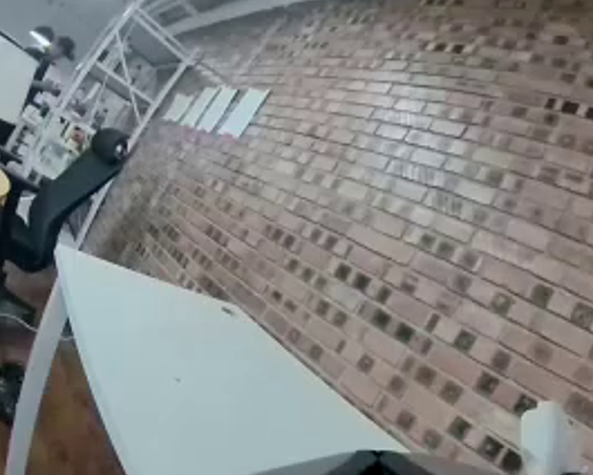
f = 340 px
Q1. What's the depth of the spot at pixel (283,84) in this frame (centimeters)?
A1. around 166.8 centimeters

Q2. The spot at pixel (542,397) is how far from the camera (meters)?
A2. around 0.530 meters

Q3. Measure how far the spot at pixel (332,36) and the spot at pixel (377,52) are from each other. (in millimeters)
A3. around 388 millimeters

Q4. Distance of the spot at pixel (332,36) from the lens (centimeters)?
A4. around 161.4 centimeters

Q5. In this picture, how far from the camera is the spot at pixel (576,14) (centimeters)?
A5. around 84.6 centimeters

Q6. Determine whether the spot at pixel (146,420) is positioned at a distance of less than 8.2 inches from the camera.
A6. no

